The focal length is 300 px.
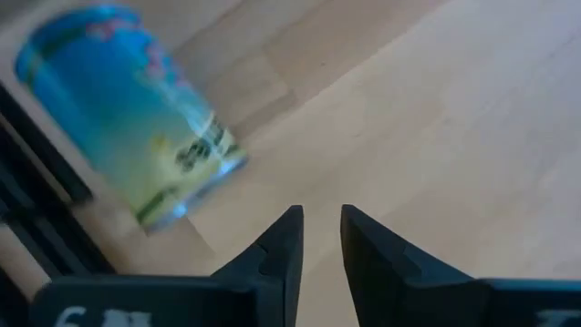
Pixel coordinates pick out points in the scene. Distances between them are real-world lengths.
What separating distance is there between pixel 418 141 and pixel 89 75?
0.194 meters

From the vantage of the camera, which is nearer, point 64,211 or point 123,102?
point 123,102

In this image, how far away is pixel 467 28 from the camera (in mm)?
205

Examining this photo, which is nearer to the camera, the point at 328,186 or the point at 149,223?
the point at 149,223

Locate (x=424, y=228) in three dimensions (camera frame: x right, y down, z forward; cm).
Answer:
(9.4, 4.6, 20.6)

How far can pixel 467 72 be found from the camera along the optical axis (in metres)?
0.206

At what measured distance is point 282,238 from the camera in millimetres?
76

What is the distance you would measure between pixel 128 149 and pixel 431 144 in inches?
7.35

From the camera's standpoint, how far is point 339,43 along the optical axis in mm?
201

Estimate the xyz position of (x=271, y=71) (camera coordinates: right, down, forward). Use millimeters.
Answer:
(-13, -62, 199)

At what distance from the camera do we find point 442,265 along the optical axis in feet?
0.206

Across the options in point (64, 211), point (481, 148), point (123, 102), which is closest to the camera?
point (123, 102)

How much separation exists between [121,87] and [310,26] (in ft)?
0.416

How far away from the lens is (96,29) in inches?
5.11

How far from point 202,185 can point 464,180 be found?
0.178 meters

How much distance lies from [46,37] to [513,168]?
28.4 centimetres

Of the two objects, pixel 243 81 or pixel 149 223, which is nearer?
pixel 149 223

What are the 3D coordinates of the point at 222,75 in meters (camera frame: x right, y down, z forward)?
(-0.046, -0.059, 0.197)

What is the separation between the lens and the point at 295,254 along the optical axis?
2.87 inches

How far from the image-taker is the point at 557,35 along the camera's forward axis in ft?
0.686

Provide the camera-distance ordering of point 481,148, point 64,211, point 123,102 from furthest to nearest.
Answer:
1. point 481,148
2. point 64,211
3. point 123,102

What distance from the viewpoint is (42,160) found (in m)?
0.189

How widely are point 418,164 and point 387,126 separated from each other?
3.5cm
